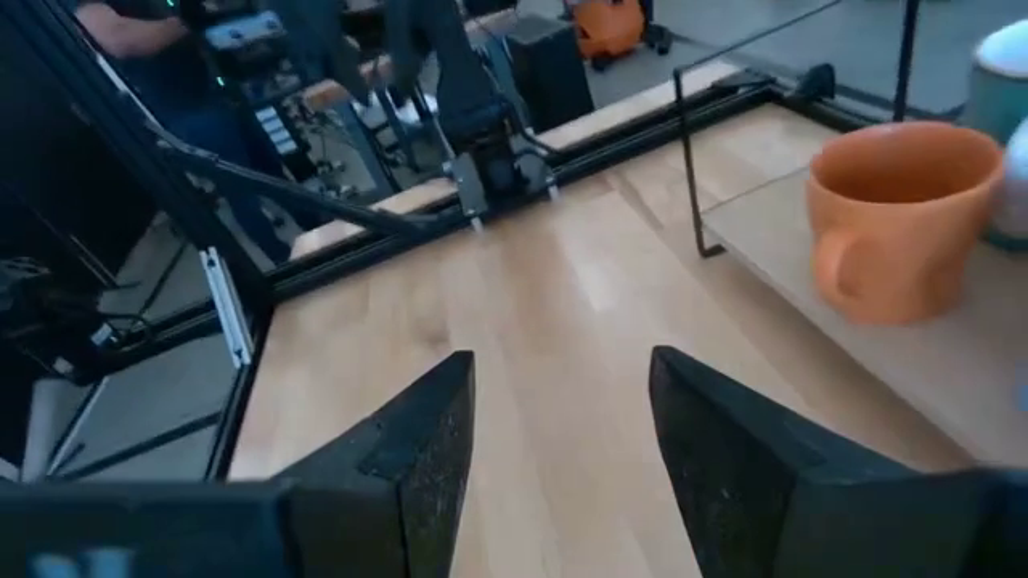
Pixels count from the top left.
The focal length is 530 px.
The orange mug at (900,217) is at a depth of 0.259 m.
